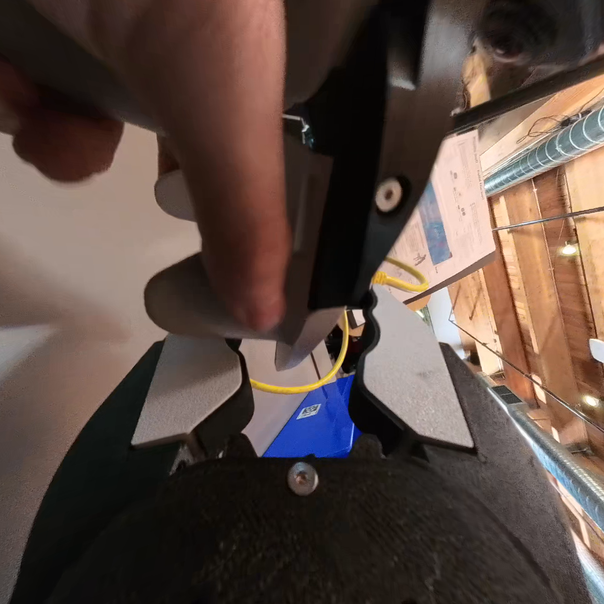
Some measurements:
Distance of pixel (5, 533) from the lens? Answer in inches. About 3.8 in.
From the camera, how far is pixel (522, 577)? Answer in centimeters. Estimated at 3.9 cm.
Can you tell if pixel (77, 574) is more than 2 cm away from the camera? Yes.
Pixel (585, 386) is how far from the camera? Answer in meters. It's 3.705 m away.
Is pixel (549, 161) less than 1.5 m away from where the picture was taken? No.
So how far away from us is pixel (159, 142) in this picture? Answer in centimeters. Depth: 10.5 cm.
